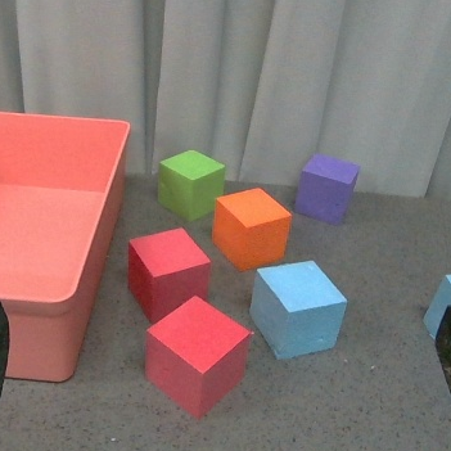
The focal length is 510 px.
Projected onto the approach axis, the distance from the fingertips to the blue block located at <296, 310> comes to twenty-six centimetres.
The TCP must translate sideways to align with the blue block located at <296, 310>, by nine centimetres to the right.
